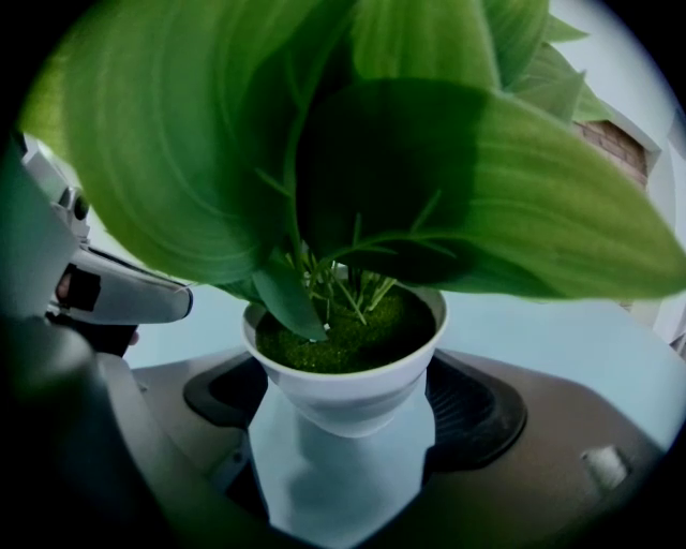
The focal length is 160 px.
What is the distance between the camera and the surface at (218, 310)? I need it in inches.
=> 11.5 inches.
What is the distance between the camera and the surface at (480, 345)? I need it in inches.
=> 5.7 inches.
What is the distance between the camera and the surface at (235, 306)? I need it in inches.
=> 12.1 inches.
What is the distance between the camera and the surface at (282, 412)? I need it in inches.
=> 4.2 inches.
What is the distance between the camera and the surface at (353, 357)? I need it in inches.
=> 3.7 inches.
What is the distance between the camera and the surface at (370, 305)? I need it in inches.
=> 4.3 inches.
